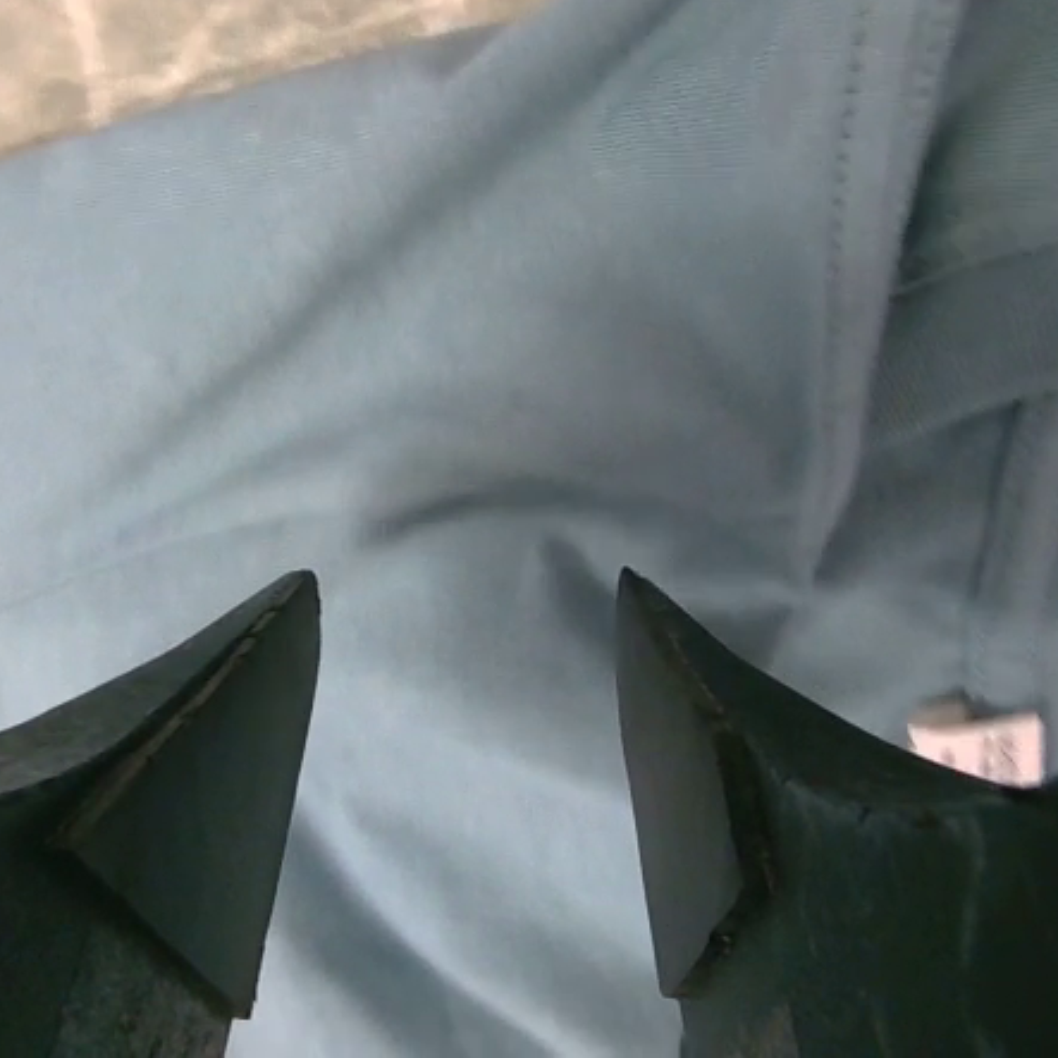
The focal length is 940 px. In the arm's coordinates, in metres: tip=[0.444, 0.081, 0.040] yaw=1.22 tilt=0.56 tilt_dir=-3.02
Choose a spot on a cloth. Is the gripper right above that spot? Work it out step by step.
Cloth: at (789, 275)
Going straight down, the gripper lands at: (505, 533)
Gap right in the image ≈ 0.044 m
Gap up in the image ≈ 0.049 m
Image right, in the arm's axes = (cos(yaw), sin(yaw)) = (cos(1.22), sin(1.22)) = (0.344, 0.939)
Image up, in the arm's axes = (-sin(yaw), cos(yaw)) = (-0.939, 0.344)
Move = gap right × image right + gap up × image up = 0.044 × (0.344, 0.939) + 0.049 × (-0.939, 0.344) = (-0.031, 0.058) m
Goal = tip + move = (0.444, 0.081) + (-0.031, 0.058) = (0.413, 0.139) m
Distance to move = √((-0.031)² + 0.058²) = 0.066 m
Lined up (within 0.02 m)? 0.066 ≥ 0.02, so no
